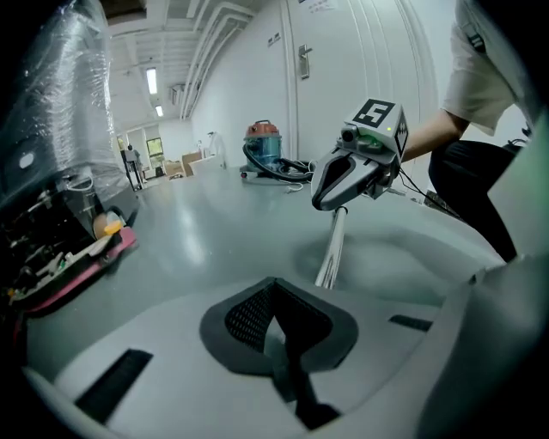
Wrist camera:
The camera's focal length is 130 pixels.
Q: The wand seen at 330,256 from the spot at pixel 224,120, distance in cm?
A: About 286.9 cm.
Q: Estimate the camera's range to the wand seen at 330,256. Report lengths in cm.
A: About 26.3 cm.
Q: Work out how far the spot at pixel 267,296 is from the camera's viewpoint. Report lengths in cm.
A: About 9.5 cm.
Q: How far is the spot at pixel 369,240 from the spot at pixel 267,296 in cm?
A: About 34.8 cm.
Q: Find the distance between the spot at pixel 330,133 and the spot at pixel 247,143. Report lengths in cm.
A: About 62.1 cm.
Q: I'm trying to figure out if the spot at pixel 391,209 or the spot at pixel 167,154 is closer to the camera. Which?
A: The spot at pixel 391,209.
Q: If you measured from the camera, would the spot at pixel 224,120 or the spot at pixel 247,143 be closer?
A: The spot at pixel 247,143.
